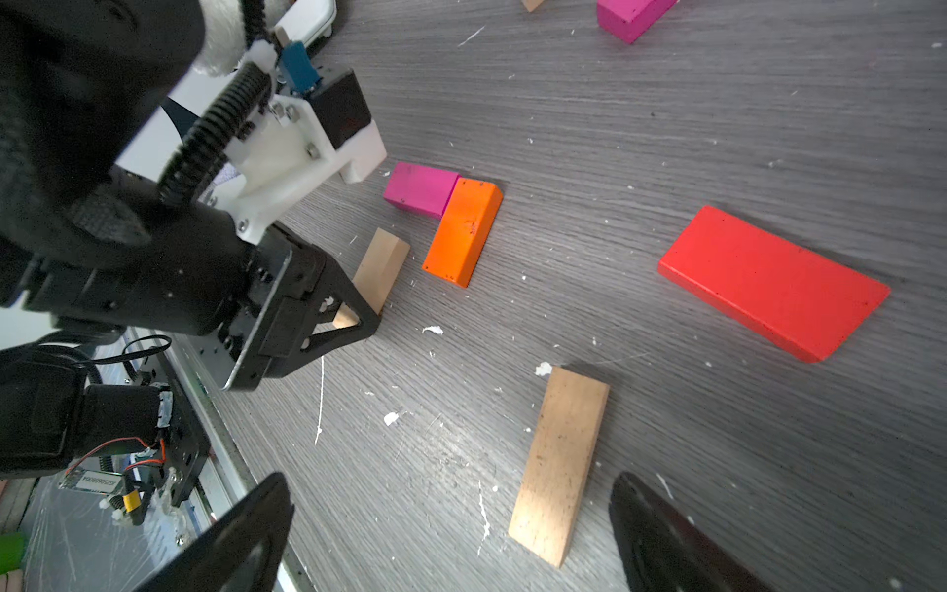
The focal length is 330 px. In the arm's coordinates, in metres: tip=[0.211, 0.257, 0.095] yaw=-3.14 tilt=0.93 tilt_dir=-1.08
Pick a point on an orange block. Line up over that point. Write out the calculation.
Orange block: at (475, 202)
Going straight down, the gripper lands at: (537, 462)
Offset right in the picture ≈ -0.028 m
Offset up in the picture ≈ 0.133 m
Picture right, in the arm's axes = (cos(yaw), sin(yaw)) = (cos(-3.14), sin(-3.14)) = (-1.000, -0.002)
Picture up, in the arm's axes = (-sin(yaw), cos(yaw)) = (0.002, -1.000)
Move = offset right × picture right + offset up × picture up = -0.028 × (-1.000, -0.002) + 0.133 × (0.002, -1.000) = (0.028, -0.133) m
New position = tip + move = (0.211, 0.257) + (0.028, -0.133) = (0.239, 0.124) m
Distance to move = √(0.028² + (-0.133)²) = 0.136 m
Lined up before moving (within 0.02 m)? 0.136 ≥ 0.02, so no
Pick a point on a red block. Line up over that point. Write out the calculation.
Red block: at (797, 297)
Going straight down, the gripper lands at: (537, 462)
Offset right in the picture ≈ 0.099 m
Offset up in the picture ≈ 0.057 m
Picture right, in the arm's axes = (cos(yaw), sin(yaw)) = (cos(-3.14), sin(-3.14)) = (-1.000, -0.002)
Picture up, in the arm's axes = (-sin(yaw), cos(yaw)) = (0.002, -1.000)
Move = offset right × picture right + offset up × picture up = 0.099 × (-1.000, -0.002) + 0.057 × (0.002, -1.000) = (-0.099, -0.057) m
New position = tip + move = (0.211, 0.257) + (-0.099, -0.057) = (0.112, 0.200) m
Distance to move = √((-0.099)² + (-0.057)²) = 0.114 m
Lined up before moving (within 0.02 m)? 0.114 ≥ 0.02, so no
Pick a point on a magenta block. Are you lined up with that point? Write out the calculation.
Magenta block: at (419, 190)
Going straight down, the gripper lands at: (537, 462)
Offset right in the picture ≈ -0.070 m
Offset up in the picture ≈ 0.155 m
Picture right, in the arm's axes = (cos(yaw), sin(yaw)) = (cos(-3.14), sin(-3.14)) = (-1.000, -0.002)
Picture up, in the arm's axes = (-sin(yaw), cos(yaw)) = (0.002, -1.000)
Move = offset right × picture right + offset up × picture up = -0.070 × (-1.000, -0.002) + 0.155 × (0.002, -1.000) = (0.070, -0.155) m
New position = tip + move = (0.211, 0.257) + (0.070, -0.155) = (0.281, 0.102) m
Distance to move = √(0.070² + (-0.155)²) = 0.170 m
Lined up (within 0.02 m)? 0.170 ≥ 0.02, so no
